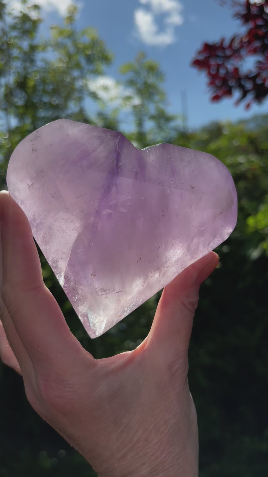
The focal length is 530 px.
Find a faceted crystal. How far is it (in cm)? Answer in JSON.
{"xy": [117, 214], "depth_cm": 26.8}
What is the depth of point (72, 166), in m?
0.269
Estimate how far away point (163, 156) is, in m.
0.275
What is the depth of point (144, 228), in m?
0.270
